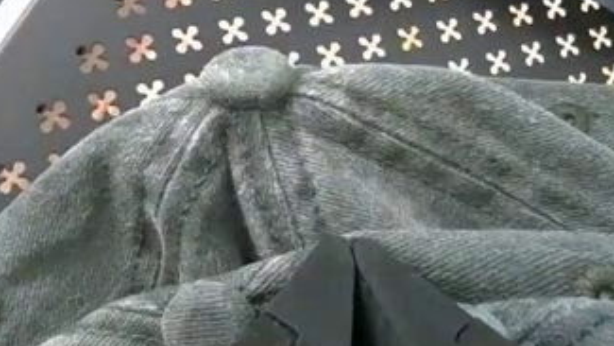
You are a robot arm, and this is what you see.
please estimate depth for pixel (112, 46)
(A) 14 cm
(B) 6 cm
(A) 14 cm
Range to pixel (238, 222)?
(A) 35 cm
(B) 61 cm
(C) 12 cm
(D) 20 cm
(C) 12 cm
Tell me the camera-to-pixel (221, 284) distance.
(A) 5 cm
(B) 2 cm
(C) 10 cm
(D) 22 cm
(C) 10 cm
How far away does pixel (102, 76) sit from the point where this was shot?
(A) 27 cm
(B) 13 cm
(B) 13 cm
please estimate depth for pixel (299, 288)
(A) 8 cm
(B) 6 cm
(A) 8 cm
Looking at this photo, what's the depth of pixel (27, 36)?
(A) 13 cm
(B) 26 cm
(A) 13 cm
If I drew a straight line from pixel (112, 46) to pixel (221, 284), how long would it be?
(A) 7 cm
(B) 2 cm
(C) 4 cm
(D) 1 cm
(A) 7 cm
